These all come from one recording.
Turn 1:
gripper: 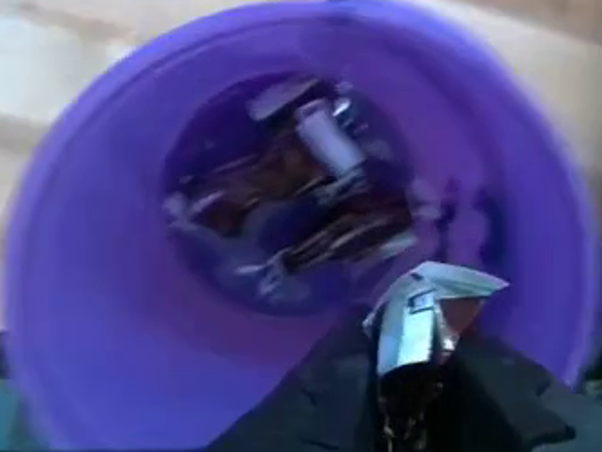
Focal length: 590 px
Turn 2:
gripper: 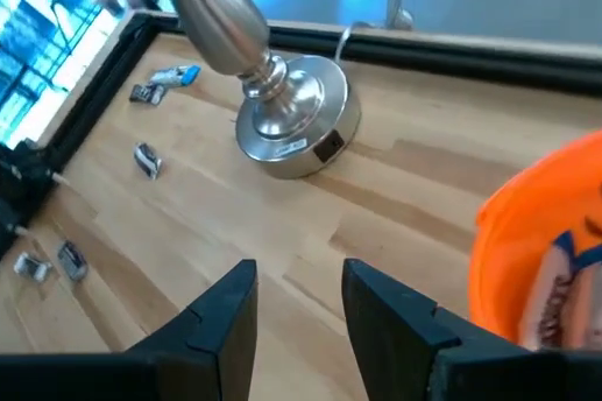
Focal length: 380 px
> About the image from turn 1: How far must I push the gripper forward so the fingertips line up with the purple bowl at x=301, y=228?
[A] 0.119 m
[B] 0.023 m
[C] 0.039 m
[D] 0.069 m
A
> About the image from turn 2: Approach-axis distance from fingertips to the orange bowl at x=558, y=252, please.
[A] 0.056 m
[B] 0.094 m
B
